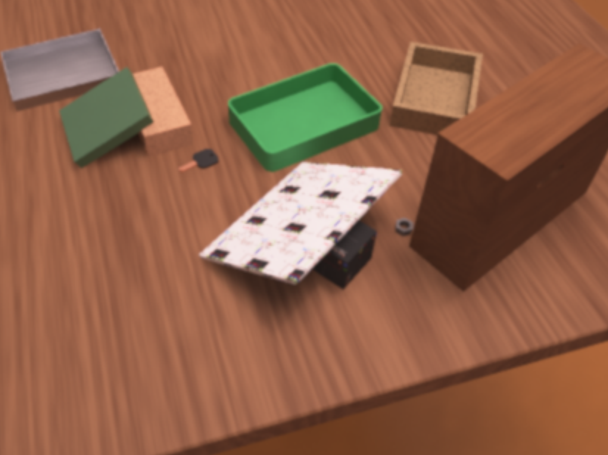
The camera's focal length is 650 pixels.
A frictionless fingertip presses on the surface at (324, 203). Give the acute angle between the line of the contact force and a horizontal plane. 61°
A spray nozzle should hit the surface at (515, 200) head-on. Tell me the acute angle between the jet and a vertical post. 90°
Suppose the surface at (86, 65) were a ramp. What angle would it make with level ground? 0°
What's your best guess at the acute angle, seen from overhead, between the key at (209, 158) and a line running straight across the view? 35°
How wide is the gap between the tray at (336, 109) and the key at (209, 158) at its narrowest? 0.037 meters
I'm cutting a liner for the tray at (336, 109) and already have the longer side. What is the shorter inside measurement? 0.099 meters
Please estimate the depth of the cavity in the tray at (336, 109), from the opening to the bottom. 0.027 meters
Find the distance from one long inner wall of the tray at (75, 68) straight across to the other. 0.104 meters
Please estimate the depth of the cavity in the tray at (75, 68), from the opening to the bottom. 0.015 meters
